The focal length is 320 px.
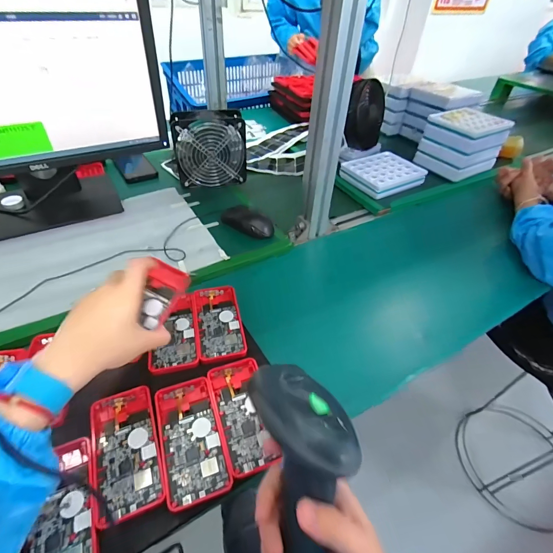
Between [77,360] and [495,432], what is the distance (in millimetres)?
1489

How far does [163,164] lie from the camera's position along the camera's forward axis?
800mm

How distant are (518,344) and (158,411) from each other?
34.14 inches

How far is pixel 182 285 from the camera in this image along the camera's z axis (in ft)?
1.358

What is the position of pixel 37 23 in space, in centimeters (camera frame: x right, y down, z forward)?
(-34.3, -36.4, 45.5)

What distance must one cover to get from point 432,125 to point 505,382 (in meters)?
0.986

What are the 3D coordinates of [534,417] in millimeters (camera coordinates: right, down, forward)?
(934, 508, 1196)

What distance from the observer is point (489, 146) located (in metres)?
0.789

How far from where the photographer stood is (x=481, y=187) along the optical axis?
0.822 meters

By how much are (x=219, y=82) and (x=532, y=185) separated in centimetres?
77.7

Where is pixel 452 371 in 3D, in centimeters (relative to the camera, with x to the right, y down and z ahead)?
(69.7, 37.7, 129.9)

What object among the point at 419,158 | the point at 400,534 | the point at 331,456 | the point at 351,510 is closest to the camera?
the point at 331,456

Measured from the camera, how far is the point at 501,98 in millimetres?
1503

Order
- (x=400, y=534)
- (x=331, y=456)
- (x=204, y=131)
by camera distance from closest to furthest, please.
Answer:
1. (x=331, y=456)
2. (x=204, y=131)
3. (x=400, y=534)

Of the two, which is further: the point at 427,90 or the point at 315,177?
the point at 427,90

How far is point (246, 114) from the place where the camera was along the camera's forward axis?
1.237 meters

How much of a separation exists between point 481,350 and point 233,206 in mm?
1122

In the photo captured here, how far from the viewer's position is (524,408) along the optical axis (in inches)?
47.55

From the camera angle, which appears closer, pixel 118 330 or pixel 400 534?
pixel 118 330

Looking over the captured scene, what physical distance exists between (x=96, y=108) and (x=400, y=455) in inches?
55.43

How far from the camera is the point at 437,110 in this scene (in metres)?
0.935

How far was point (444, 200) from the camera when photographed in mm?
754

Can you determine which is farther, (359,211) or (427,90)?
(427,90)
